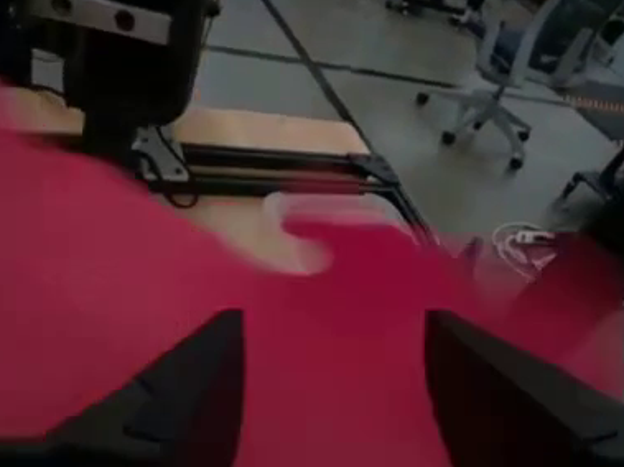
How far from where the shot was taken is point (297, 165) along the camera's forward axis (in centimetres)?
70.6

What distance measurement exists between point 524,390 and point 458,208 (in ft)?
8.109

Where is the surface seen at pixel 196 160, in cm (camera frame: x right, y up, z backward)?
(-14.0, 8.8, -63.9)

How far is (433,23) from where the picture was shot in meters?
4.363

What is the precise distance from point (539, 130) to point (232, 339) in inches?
147.98

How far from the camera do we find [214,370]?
76 mm

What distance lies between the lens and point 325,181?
0.699 metres

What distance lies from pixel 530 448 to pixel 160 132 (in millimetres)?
571

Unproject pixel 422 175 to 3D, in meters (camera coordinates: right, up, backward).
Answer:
(0.514, 0.274, -2.559)

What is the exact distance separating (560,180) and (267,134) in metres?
2.699

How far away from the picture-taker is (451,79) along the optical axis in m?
3.591

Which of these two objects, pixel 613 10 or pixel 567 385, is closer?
pixel 567 385

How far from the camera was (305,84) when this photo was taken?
9.217 feet

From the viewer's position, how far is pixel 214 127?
0.716m

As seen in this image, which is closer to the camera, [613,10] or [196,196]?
[196,196]

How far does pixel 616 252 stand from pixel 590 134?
10.432ft

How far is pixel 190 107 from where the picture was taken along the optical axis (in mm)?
731

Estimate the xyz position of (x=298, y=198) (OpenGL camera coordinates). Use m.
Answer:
(-0.018, 0.043, -0.658)

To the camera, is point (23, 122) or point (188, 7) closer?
point (188, 7)

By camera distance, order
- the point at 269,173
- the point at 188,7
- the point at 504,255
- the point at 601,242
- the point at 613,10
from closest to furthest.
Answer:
1. the point at 188,7
2. the point at 269,173
3. the point at 601,242
4. the point at 504,255
5. the point at 613,10

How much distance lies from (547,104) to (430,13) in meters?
1.298

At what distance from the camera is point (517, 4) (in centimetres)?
264.2

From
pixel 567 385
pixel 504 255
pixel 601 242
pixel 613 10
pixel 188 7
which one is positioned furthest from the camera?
pixel 613 10
